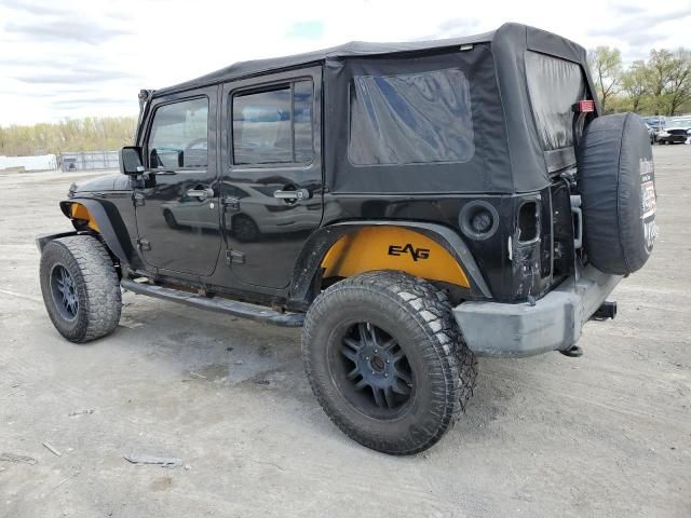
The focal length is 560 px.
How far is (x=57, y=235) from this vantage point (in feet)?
15.8

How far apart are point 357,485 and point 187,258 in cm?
206

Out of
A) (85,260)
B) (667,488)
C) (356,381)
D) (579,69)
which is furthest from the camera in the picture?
(85,260)

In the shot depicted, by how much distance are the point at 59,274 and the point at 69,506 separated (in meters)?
2.74

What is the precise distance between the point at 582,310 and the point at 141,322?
3925 millimetres

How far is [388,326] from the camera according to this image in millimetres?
2682

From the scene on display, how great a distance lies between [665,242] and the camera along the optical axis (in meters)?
7.15

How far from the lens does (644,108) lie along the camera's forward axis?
56.3 metres

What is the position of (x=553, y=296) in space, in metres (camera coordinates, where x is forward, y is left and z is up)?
(2.63, -0.98, -0.18)

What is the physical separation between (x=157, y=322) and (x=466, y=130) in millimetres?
3649

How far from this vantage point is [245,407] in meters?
3.45

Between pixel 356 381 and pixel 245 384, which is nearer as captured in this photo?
pixel 356 381

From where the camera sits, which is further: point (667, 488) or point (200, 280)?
point (200, 280)

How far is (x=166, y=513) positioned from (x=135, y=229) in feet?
8.02

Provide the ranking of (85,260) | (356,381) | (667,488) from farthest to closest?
(85,260) > (356,381) > (667,488)

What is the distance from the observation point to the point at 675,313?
15.0ft

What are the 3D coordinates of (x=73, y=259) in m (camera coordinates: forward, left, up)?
(4.43, 2.16, 0.00)

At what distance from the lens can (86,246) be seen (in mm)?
4574

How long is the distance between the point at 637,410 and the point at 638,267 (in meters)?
0.90

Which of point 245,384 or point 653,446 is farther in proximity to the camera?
point 245,384

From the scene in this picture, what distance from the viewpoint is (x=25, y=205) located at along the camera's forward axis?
16.6m

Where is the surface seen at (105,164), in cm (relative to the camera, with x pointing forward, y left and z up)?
(4503, 1940, 763)

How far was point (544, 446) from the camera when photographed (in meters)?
2.87
